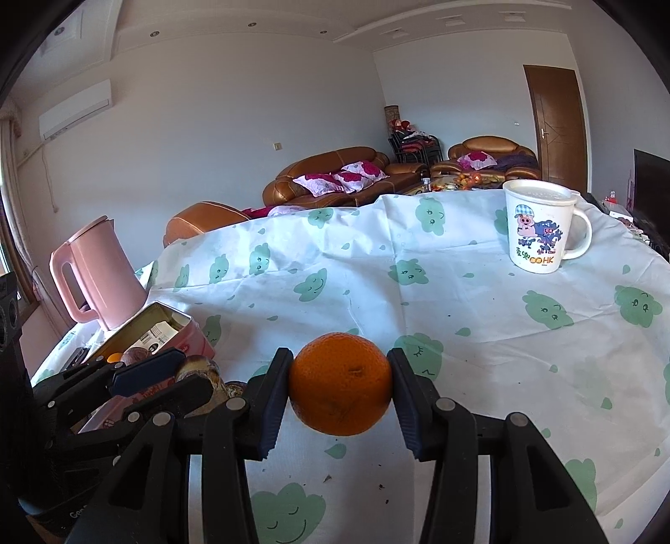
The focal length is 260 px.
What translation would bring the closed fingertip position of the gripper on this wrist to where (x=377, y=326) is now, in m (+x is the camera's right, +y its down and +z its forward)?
(0.034, -0.002, 0.101)

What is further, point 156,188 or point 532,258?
point 156,188

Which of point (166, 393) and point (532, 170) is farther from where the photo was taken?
point (532, 170)

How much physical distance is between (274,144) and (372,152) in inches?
57.92

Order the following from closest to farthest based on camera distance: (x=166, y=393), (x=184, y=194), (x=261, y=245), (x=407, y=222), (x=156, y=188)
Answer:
(x=166, y=393) → (x=407, y=222) → (x=261, y=245) → (x=156, y=188) → (x=184, y=194)

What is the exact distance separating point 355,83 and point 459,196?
13.964ft

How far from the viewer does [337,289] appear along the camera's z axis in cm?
30.4

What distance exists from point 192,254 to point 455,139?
14.202 ft

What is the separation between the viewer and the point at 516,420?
0.06 meters

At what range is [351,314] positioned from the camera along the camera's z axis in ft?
0.85

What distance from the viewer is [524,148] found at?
2.45 m

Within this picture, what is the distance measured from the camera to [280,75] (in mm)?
2343

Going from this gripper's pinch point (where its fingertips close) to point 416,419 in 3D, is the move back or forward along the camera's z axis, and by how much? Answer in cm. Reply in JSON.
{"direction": "back", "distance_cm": 5.8}

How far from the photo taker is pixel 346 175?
2688 millimetres

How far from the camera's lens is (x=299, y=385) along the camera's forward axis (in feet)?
0.32

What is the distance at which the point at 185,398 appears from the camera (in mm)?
106

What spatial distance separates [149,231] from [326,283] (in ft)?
7.82

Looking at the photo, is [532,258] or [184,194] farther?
[184,194]

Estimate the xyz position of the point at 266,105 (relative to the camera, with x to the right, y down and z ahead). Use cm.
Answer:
(-83.9, -215.1, 238.0)

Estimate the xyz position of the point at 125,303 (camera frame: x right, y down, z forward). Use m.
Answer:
(-0.433, 0.031, 0.391)

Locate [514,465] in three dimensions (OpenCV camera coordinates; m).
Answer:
(0.047, 0.047, 0.043)

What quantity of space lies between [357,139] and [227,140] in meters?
2.05

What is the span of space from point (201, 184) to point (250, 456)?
2700 mm

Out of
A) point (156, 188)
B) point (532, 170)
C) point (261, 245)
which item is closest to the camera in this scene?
point (261, 245)

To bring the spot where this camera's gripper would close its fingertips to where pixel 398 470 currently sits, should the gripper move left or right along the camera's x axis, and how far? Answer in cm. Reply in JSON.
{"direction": "right", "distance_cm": 3.4}

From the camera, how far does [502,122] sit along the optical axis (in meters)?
2.68

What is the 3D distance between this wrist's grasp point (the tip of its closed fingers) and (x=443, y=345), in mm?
107
